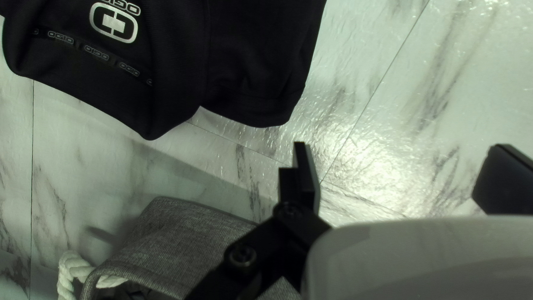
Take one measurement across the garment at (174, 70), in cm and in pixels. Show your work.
Actual size ≈ 25.4 cm
Opposite edges: (11, 70), (308, 70)
Size in pixels = 308 - 11 = 297 px
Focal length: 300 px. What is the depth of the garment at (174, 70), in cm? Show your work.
Distance from the camera = focal length × actual size / size in pixels = 300 × 25.4 / 297 = 25.7 cm
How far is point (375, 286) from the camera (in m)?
0.06
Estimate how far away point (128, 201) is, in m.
0.35
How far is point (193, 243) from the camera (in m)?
0.28
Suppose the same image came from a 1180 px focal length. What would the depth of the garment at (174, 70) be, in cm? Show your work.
Distance from the camera = focal length × actual size / size in pixels = 1180 × 25.4 / 297 = 100.9 cm
